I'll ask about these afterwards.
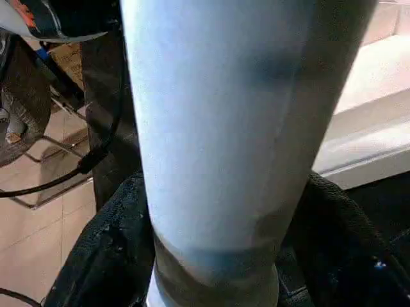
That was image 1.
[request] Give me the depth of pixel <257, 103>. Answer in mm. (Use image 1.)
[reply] 45
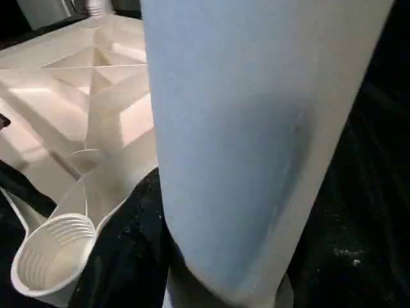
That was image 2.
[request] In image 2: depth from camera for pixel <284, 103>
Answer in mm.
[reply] 46
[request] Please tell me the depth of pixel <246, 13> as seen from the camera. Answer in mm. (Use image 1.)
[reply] 38
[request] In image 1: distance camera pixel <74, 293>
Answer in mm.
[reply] 54
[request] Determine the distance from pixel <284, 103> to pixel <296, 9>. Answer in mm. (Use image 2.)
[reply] 15
